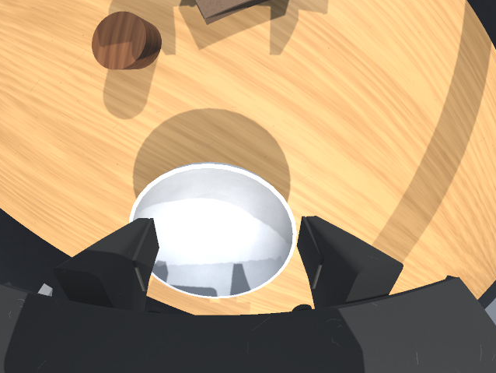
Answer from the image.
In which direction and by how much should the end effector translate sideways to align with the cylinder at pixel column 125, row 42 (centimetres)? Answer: Roughly 6 centimetres to the left.
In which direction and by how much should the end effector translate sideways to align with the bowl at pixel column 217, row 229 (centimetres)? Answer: Roughly 1 centimetre to the left.
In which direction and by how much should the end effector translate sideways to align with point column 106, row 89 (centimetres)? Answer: Roughly 10 centimetres to the left.
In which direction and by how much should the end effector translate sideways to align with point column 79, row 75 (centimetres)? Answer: Roughly 13 centimetres to the left.
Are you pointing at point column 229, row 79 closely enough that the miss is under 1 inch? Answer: No.
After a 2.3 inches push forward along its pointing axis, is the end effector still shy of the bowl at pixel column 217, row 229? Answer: Yes.
